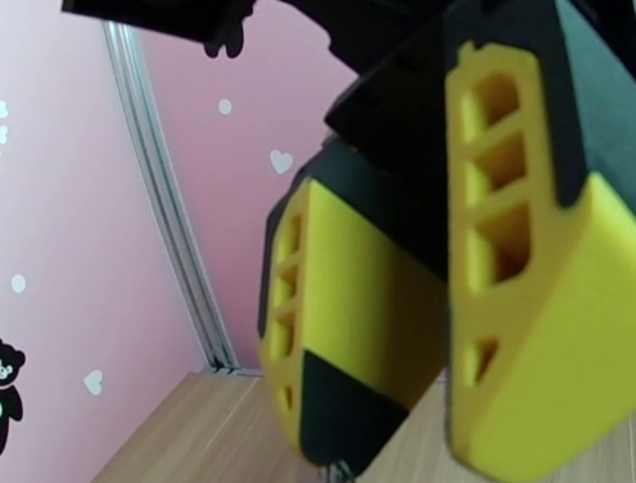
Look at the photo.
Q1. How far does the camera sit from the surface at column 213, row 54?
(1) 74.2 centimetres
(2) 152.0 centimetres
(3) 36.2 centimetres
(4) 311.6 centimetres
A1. 1

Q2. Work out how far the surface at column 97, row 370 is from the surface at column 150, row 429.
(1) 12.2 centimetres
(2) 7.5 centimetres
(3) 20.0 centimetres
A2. 1

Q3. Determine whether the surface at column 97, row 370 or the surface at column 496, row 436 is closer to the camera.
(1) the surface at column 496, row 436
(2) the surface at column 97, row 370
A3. 1

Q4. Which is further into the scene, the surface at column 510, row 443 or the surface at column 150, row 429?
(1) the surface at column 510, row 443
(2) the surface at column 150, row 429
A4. 2

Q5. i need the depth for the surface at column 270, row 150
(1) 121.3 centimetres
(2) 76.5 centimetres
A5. 2

